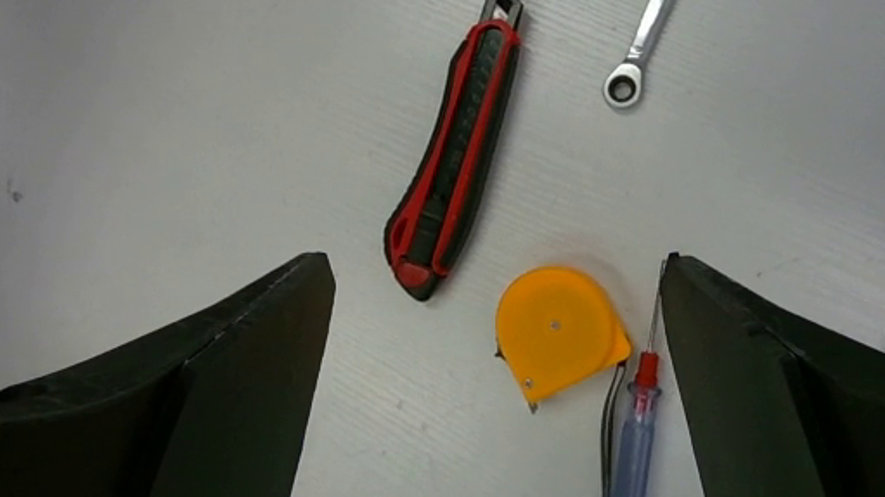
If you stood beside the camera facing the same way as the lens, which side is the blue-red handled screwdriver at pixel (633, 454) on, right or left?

Right.

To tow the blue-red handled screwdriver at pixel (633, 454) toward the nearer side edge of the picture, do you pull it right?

Yes.

